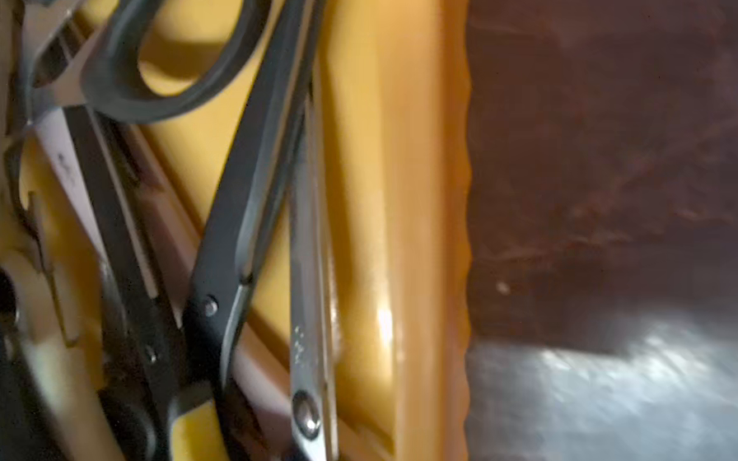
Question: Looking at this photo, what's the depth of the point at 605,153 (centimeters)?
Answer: Estimated at 10.5 centimeters.

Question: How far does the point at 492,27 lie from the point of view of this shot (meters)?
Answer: It's 0.107 meters away.

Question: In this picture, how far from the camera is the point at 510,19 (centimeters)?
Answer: The depth is 10.5 centimeters.

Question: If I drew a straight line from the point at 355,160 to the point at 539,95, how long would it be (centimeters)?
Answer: roughly 3.9 centimeters

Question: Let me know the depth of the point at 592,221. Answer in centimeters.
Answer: It's 10.9 centimeters away.

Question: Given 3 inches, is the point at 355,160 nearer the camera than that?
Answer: nope

